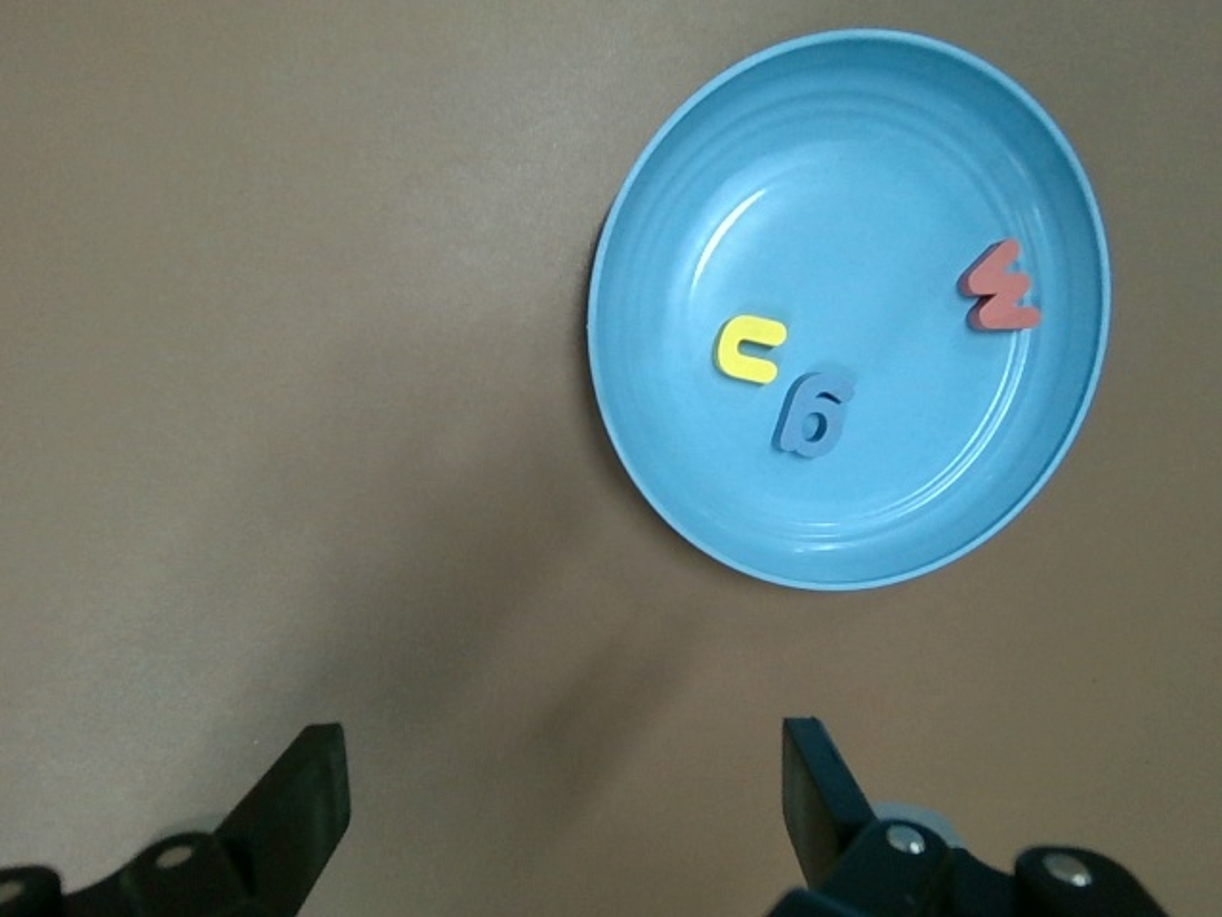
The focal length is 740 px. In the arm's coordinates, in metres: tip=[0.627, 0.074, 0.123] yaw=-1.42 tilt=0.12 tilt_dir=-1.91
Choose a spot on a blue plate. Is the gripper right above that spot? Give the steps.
Blue plate: pixel (821, 195)
Spot straight below the gripper: (548, 558)
Gap right in the picture ~ 0.106 m
Gap up in the picture ~ 0.137 m
Picture right, in the arm's axes = (cos(yaw), sin(yaw)) = (cos(-1.42), sin(-1.42)) = (0.150, -0.989)
Picture up, in the arm's axes = (-sin(yaw), cos(yaw)) = (0.989, 0.150)
Move = gap right * picture right + gap up * picture up = 0.106 * (0.150, -0.989) + 0.137 * (0.989, 0.150) = (0.151, -0.084) m
Goal = tip + move = (0.627, 0.074) + (0.151, -0.084) = (0.778, -0.010) m
Length of the move = sqrt(0.151**2 + (-0.084)**2) = 0.173 m
Lined up (within 0.02 m)? 0.173 >= 0.02, so no
